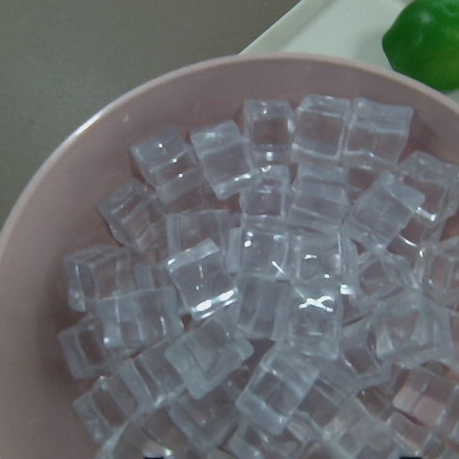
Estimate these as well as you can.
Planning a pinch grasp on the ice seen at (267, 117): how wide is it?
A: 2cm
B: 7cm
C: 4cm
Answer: A: 2cm
